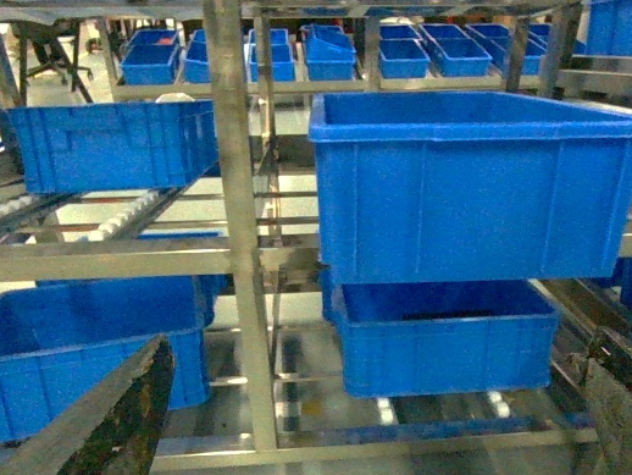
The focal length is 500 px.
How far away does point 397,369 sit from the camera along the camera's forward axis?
952 mm

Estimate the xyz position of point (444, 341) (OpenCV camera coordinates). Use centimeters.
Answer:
(24.7, 20.0, 93.3)

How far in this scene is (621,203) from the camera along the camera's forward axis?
0.503 m

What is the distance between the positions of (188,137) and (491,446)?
822 mm

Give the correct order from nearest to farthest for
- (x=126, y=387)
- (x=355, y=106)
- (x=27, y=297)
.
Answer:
1. (x=126, y=387)
2. (x=355, y=106)
3. (x=27, y=297)

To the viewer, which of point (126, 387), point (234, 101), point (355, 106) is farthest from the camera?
point (355, 106)

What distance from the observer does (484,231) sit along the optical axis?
19.95 inches

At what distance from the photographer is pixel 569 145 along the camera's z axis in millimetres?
472

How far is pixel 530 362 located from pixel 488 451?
0.321 metres

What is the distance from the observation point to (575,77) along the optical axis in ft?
3.758

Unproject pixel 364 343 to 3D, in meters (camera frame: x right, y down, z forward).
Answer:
(0.092, 0.201, 0.927)

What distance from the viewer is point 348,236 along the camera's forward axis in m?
0.510

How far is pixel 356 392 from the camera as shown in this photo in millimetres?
966

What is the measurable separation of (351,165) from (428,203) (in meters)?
0.087

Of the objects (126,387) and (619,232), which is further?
(619,232)

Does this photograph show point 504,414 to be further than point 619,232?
Yes

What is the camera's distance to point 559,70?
47.44 inches

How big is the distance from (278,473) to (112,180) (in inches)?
29.00

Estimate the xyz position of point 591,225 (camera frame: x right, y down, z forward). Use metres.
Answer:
(0.292, -0.013, 0.509)

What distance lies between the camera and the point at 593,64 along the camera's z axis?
113.1 cm

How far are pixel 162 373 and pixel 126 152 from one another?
36.54 inches

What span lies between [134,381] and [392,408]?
0.934m

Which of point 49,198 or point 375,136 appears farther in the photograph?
point 49,198
